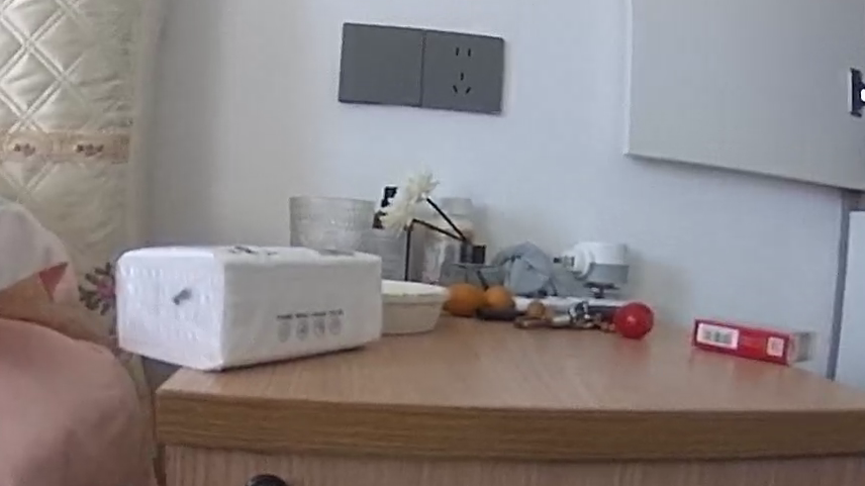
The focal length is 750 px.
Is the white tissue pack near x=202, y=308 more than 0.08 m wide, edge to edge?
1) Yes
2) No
2
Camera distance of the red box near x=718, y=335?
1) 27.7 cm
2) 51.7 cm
2
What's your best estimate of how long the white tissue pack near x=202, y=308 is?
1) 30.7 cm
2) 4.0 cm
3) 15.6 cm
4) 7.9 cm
3
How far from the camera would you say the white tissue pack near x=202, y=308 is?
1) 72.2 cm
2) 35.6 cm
2
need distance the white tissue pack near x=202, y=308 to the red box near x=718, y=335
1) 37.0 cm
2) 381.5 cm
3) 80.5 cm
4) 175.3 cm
1
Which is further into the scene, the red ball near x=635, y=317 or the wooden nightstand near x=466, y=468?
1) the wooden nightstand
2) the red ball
2
